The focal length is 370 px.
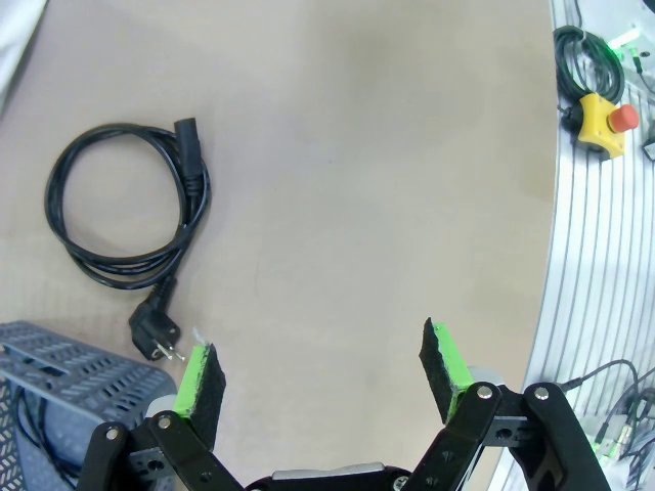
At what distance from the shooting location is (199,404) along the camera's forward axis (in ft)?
0.338

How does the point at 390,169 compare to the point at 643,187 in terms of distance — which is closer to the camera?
the point at 390,169

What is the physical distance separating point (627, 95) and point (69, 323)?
2.858 feet

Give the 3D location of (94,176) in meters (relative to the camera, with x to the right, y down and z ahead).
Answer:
(-0.211, -0.068, 0.286)

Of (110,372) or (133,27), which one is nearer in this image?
(110,372)

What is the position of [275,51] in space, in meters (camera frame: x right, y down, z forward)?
(-0.046, -0.177, 0.296)

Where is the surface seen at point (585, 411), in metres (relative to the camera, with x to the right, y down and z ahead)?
(0.412, 0.257, 0.452)

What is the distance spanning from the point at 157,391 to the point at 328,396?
0.138m

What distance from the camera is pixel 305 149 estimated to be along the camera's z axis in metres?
0.296

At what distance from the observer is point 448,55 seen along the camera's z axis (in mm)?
304

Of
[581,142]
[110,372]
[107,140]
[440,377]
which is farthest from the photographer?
[581,142]

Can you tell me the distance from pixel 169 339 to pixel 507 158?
328 mm

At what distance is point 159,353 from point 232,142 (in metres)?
0.182

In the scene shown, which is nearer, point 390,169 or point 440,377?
point 440,377

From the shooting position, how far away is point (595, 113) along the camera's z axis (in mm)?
408

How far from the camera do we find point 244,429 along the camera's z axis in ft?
0.949

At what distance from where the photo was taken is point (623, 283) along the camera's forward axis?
1.516ft

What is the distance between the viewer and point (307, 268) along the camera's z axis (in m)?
0.294

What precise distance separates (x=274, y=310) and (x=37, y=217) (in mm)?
254

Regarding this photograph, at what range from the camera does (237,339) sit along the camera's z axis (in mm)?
291

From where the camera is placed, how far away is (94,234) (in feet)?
0.936

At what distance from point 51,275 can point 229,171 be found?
202 millimetres

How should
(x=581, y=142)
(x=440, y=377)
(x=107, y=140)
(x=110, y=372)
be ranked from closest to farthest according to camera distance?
(x=440, y=377)
(x=110, y=372)
(x=107, y=140)
(x=581, y=142)
